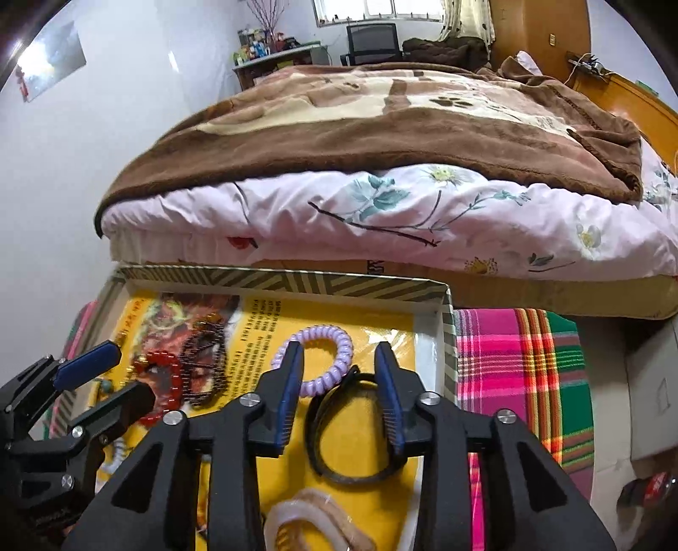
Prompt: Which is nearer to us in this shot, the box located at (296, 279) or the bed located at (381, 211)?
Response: The box is closer to the camera.

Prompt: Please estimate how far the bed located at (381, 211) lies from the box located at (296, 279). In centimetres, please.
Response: Somewhere around 21.8 centimeters.

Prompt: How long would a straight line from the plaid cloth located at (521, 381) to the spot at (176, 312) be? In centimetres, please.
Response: roughly 28.2 centimeters

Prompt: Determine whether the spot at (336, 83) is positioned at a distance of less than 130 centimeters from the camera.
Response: Yes

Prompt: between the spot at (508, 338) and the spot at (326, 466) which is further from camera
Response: My answer is the spot at (508, 338).

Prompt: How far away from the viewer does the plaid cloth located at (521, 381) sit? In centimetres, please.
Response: I'd estimate 13.0 centimeters.

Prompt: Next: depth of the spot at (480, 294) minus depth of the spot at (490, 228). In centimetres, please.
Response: 7.6 centimeters behind.

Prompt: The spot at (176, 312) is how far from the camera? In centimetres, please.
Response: Roughly 20.8 centimeters.

